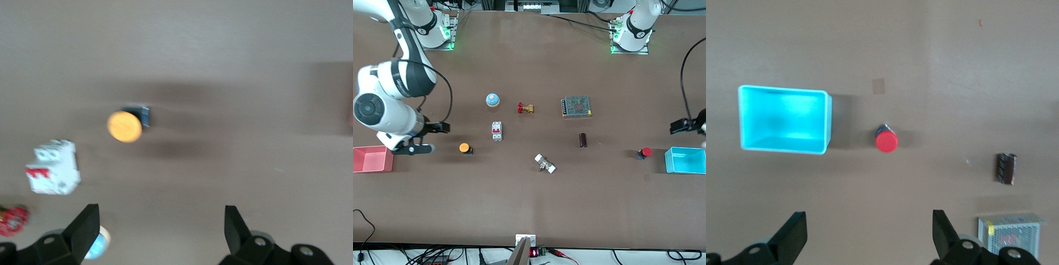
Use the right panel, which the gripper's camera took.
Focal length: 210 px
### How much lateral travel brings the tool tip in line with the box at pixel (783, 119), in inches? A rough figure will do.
left by 8 in

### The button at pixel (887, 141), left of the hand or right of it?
right

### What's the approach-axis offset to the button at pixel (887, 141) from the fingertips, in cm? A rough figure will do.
20 cm

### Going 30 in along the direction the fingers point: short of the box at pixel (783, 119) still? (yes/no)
no

